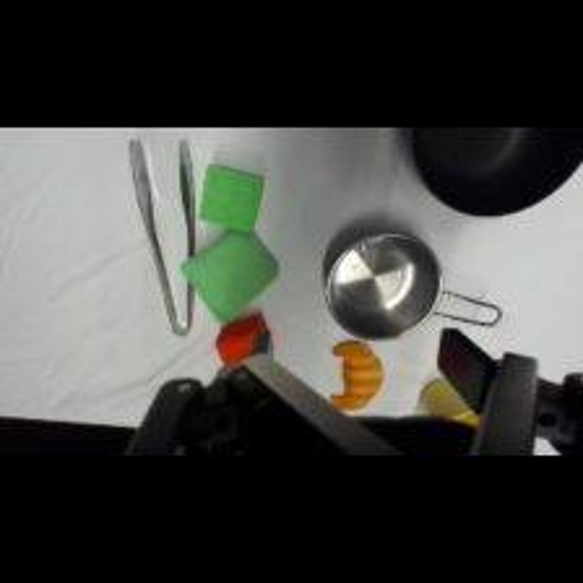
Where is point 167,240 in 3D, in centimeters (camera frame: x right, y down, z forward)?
(-15.2, -6.7, 38.5)

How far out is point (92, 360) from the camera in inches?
17.33

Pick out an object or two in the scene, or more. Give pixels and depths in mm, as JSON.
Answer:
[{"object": "orange croissant toy", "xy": [357, 373], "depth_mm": 428}, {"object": "black bowl", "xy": [501, 167], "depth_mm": 356}, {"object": "small red cube", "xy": [243, 342], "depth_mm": 381}, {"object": "shiny handled metal cup", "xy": [381, 284], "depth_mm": 406}]

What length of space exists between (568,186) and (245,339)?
421 millimetres

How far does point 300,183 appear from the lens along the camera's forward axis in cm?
36.4

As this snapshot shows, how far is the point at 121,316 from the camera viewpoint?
419 millimetres

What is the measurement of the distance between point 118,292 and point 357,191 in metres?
0.33

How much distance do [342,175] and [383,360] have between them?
0.26m

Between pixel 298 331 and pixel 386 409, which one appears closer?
pixel 298 331

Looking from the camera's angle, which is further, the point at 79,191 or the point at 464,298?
the point at 464,298

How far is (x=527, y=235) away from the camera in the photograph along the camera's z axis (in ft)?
1.27

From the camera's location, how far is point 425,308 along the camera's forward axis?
0.38 meters

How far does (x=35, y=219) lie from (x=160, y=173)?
0.536 ft

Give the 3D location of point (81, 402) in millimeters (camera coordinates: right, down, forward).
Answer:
(-310, 158, 464)

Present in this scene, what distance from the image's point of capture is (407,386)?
463 mm

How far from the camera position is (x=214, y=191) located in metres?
0.32

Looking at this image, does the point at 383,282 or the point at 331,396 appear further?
the point at 331,396

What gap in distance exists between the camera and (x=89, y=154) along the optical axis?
0.35 metres
